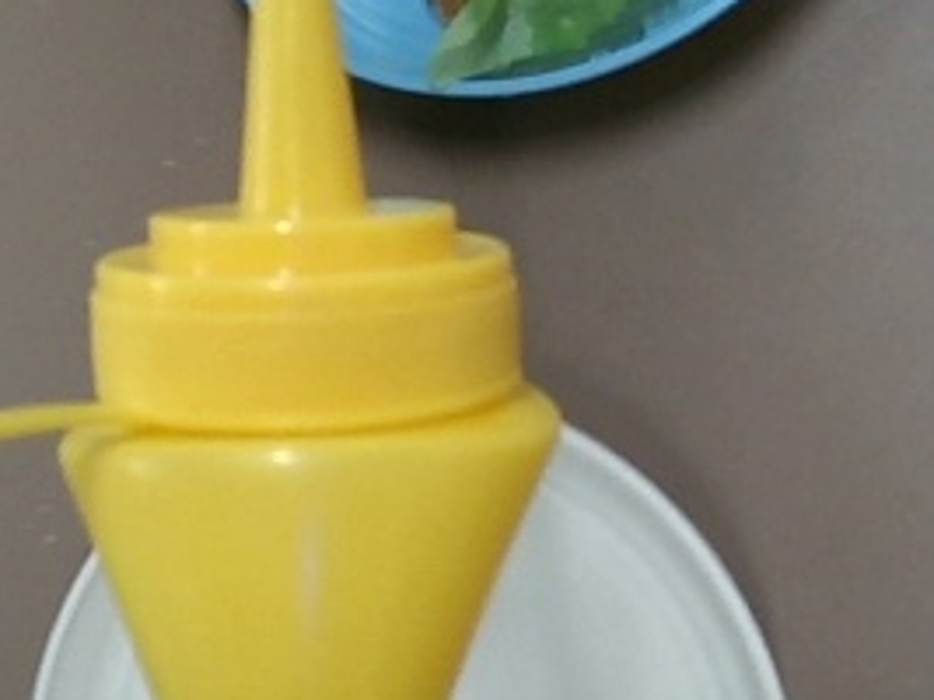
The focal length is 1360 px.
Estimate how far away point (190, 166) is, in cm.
39.9
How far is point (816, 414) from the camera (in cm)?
31.8
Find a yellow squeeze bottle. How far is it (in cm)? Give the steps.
Position in the image: (306, 488)
Edges: (73, 494), (485, 604)
Apparent size = sqrt((485 - 73)**2 + (604 - 494)**2) = 426 px
Actual size ~ 3.6 cm
Distance = focal length * actual size / apparent size = 1360 * 3.6 / 426 = 11.5 cm
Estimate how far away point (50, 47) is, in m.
0.427
